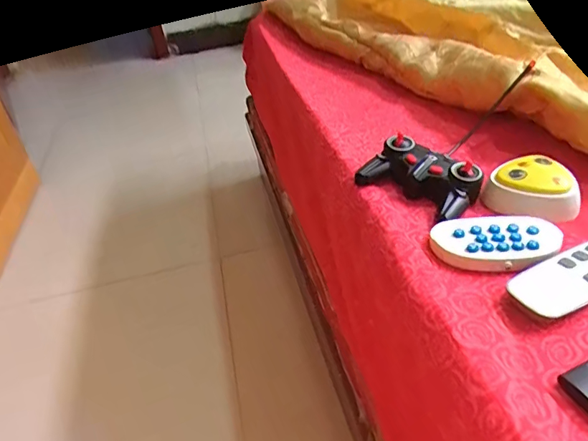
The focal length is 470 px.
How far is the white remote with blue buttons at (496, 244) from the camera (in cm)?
43.6
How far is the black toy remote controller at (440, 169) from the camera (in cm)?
55.2
